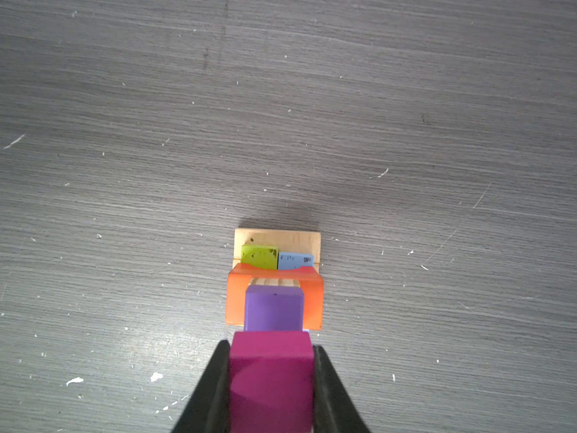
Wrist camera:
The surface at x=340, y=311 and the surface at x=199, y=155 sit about 19cm from each other.
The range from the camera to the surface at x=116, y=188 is 22cm.
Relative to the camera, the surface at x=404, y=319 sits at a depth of 22cm.
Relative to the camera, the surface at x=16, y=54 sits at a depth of 22cm.
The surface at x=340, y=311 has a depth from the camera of 22cm.
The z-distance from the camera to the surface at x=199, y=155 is 22cm.
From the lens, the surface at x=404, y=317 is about 22cm away.
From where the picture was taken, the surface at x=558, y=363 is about 23cm away.
